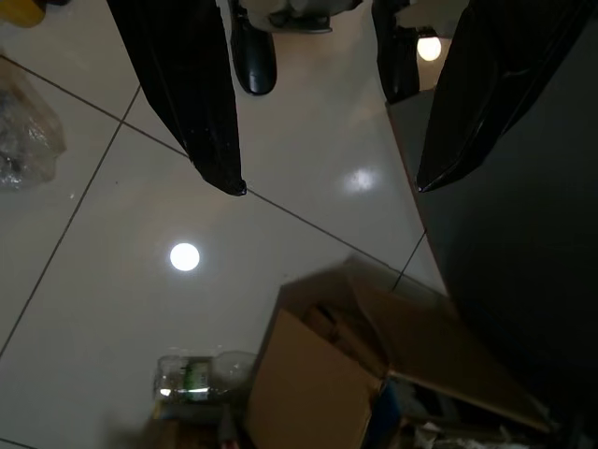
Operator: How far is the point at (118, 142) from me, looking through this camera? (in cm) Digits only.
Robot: 56.8
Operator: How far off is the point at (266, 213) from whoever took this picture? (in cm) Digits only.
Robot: 65.7
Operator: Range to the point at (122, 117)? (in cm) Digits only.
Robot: 56.5
